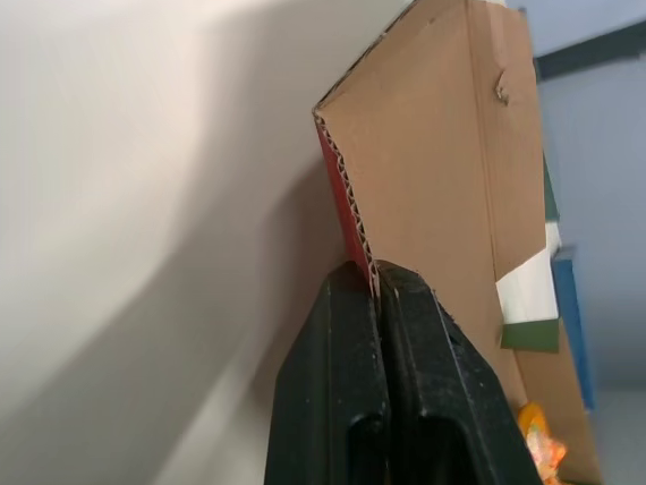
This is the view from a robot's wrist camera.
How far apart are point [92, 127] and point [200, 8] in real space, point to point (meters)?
0.047 m
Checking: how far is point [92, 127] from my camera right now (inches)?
3.4 in
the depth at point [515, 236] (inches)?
12.8 in
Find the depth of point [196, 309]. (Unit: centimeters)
10.0 cm
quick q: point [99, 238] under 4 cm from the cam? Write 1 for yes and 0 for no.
0
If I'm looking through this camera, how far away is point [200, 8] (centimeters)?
11.3 cm
